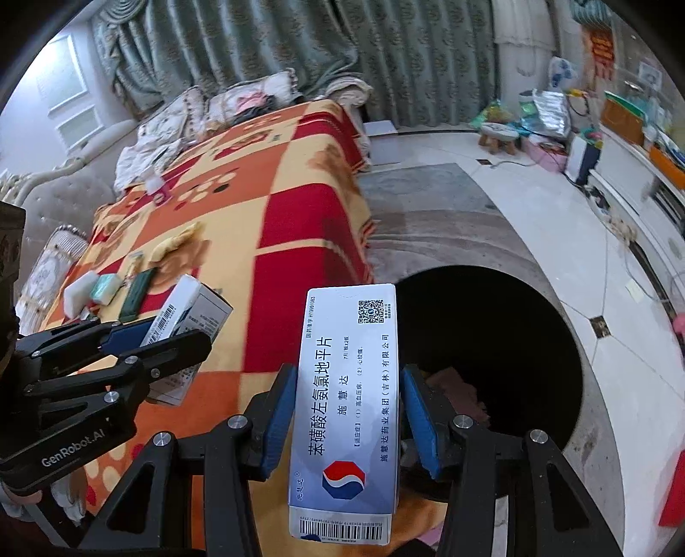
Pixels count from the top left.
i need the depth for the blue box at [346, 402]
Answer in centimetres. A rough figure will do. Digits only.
10

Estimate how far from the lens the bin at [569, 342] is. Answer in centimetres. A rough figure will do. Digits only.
16

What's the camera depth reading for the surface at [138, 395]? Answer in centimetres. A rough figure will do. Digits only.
8

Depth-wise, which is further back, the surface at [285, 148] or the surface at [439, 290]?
surface at [285, 148]

